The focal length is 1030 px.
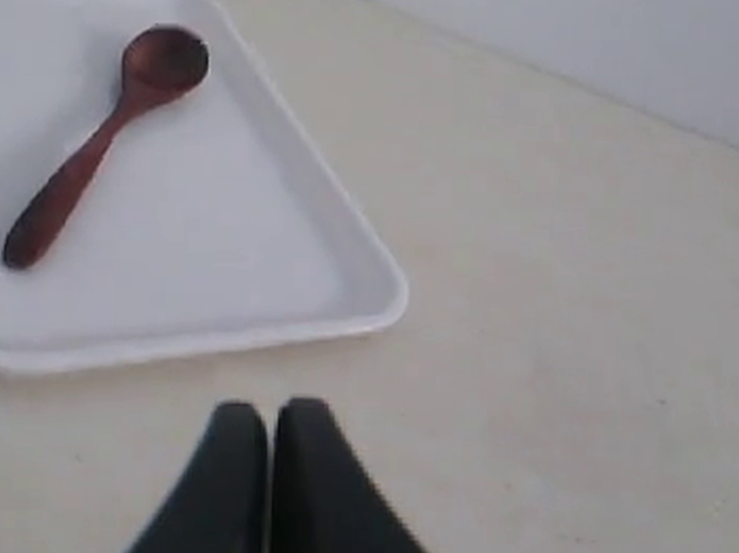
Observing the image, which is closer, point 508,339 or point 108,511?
point 108,511

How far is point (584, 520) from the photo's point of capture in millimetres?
394

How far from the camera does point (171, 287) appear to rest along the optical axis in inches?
15.77

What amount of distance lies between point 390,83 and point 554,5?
0.457 feet

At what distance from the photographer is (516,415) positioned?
423mm

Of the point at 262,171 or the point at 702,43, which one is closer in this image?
the point at 262,171

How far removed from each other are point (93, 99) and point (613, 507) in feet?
0.927

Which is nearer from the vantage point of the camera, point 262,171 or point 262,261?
point 262,261

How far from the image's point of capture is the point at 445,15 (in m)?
0.685

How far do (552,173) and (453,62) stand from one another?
114 millimetres

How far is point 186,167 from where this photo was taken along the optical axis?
1.511ft

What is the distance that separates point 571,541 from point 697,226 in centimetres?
28.1

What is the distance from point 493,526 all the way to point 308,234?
15.2 centimetres

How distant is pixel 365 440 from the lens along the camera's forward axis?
1.250ft

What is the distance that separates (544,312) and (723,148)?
0.293m

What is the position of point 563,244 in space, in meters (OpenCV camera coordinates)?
(0.098, -0.017, 0.538)

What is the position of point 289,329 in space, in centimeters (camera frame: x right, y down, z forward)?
(-3.1, 2.0, 39.7)

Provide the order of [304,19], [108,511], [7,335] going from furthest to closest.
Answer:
[304,19], [7,335], [108,511]

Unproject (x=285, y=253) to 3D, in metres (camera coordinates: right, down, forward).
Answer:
(-0.036, -0.010, 0.443)

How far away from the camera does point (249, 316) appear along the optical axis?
1.327ft

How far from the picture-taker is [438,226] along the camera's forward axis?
0.506 metres

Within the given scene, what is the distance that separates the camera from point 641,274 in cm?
54.2

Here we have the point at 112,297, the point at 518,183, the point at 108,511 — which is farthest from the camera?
the point at 518,183
